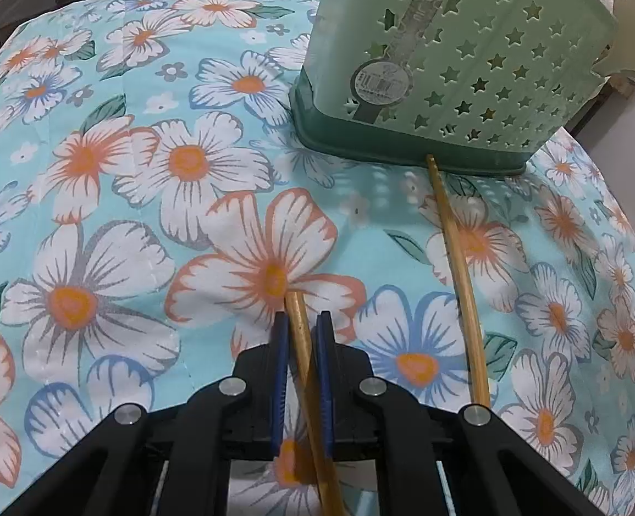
> what is distance of the table @ (x=27, y=199) to the camera
4.4 inches
> I'd like the distance from the camera to point (x=121, y=161).
4.9 inches
> Can you tell how far the green plastic holder @ (x=461, y=56) is from the camera?
4.7 inches
> Please determine how far apart the table @ (x=27, y=199) and point (x=153, y=183) are.
2.7 inches
